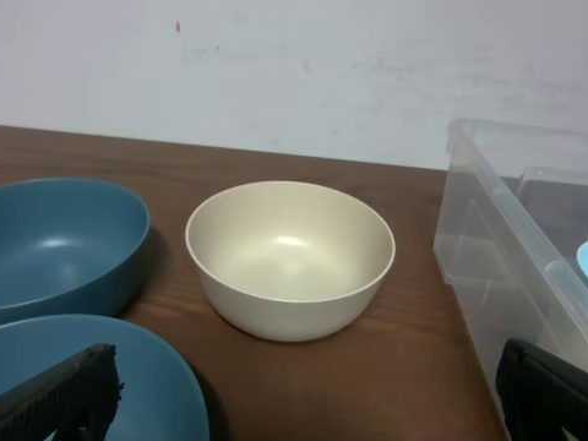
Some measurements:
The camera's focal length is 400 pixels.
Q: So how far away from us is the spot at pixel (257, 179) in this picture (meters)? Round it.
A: 0.53 meters
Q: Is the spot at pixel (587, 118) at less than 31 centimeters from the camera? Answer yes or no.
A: no
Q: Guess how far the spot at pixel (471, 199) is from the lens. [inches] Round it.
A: 12 inches
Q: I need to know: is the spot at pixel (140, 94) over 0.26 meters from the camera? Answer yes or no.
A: yes
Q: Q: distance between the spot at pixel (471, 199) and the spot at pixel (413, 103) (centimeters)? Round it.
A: 30 centimeters
